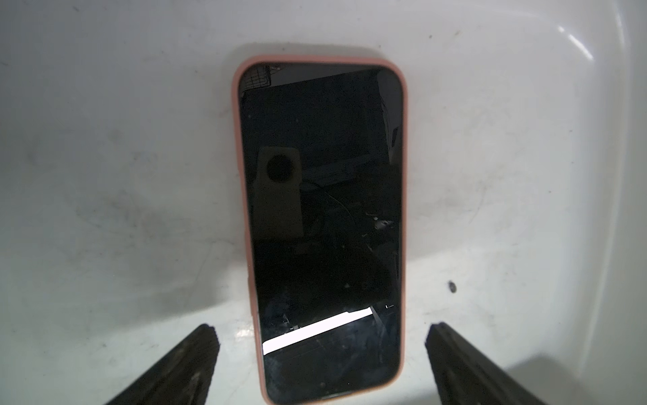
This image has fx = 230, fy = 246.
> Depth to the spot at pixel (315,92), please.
9.2cm or so.
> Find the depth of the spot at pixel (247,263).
The spot at pixel (247,263) sits about 9.8cm away.
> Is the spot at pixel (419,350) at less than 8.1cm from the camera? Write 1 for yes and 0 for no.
0
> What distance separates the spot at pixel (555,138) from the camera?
That's 12.2cm.
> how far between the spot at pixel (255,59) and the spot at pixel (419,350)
Roughly 16.4cm in a straight line.
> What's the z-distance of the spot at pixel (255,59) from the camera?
8.8cm or so.
